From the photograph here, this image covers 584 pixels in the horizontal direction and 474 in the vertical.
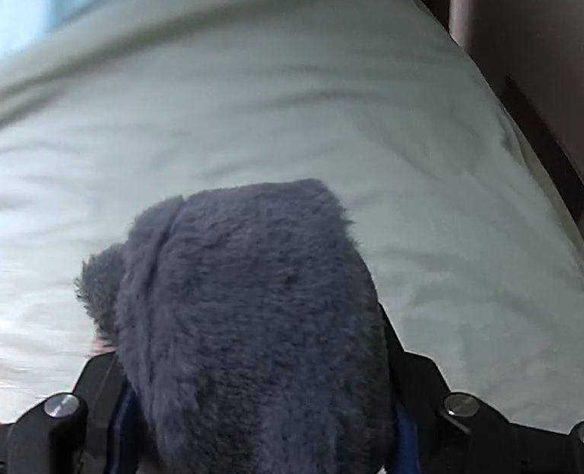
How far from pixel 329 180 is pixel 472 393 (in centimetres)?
22.4

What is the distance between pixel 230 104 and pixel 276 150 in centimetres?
8.7

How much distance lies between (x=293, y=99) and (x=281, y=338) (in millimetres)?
423

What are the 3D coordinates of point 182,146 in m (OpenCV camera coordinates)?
(-0.114, -0.094, 0.477)

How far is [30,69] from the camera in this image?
558mm

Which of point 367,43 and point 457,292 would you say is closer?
point 457,292

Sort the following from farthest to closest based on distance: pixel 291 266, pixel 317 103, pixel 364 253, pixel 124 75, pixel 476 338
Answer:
pixel 124 75, pixel 317 103, pixel 364 253, pixel 476 338, pixel 291 266

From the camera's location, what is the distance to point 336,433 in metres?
0.079

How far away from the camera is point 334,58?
49.3 cm

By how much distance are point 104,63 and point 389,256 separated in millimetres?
441

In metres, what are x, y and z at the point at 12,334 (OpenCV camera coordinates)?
(-0.279, 0.105, 0.408)

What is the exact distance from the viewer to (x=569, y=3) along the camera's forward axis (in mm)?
444

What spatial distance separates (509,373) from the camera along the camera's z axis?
0.318m

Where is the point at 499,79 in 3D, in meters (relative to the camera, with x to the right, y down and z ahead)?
(0.349, -0.251, 0.695)

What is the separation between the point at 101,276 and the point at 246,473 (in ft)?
0.185

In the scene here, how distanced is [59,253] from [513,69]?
675 mm

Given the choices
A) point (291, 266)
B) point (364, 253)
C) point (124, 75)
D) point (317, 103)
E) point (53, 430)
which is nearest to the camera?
point (53, 430)

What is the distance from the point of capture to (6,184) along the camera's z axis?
50.3 centimetres

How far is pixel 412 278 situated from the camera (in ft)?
1.214

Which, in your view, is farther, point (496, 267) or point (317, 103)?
point (317, 103)

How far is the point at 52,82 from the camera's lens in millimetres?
555

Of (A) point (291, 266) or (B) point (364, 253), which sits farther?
(B) point (364, 253)

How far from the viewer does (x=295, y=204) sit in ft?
0.333
